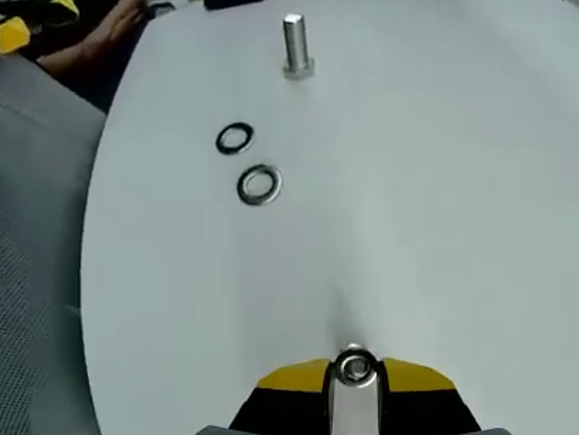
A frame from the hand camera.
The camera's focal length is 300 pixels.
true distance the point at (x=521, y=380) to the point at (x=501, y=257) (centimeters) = 9.8
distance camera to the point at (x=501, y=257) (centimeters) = 18.2
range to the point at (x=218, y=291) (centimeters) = 20.8
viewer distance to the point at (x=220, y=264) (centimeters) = 21.6
